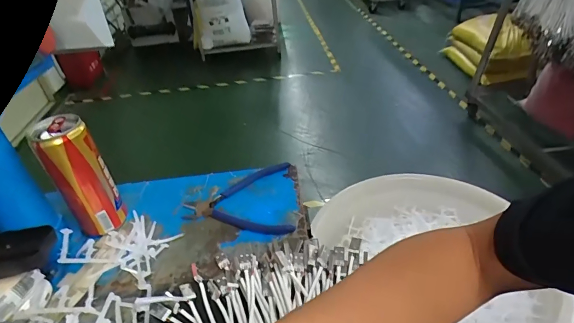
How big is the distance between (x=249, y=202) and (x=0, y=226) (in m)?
0.271

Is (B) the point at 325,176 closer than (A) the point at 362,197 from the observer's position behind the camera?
No

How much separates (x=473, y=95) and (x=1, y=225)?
7.406 ft

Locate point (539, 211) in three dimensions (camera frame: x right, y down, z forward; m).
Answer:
(0.190, 0.038, 0.276)

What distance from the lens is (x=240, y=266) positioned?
1.259ft

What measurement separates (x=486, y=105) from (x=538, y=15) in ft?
1.982

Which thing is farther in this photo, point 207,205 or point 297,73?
point 297,73

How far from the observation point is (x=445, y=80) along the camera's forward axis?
94.00 inches

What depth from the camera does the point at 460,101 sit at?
7.181ft

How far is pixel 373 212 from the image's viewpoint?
1013 mm

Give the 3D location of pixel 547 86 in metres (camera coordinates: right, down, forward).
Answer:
(1.143, -0.328, 1.612)

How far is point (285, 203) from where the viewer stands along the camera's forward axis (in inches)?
19.01

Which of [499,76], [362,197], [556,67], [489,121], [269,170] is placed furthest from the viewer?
[499,76]

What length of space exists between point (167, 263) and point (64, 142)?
0.171 meters

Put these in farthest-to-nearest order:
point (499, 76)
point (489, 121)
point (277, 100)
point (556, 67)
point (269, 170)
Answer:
1. point (277, 100)
2. point (499, 76)
3. point (489, 121)
4. point (556, 67)
5. point (269, 170)

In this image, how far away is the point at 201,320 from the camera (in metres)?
0.353

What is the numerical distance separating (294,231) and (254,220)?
0.169 feet

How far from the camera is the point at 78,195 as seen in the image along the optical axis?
420mm

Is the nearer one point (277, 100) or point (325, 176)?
point (325, 176)

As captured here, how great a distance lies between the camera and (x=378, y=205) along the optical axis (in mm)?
1001

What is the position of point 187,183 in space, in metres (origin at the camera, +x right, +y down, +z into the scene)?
(-0.142, 0.032, 0.523)

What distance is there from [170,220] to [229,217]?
0.252 ft

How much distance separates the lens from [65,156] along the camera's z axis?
1.292 feet
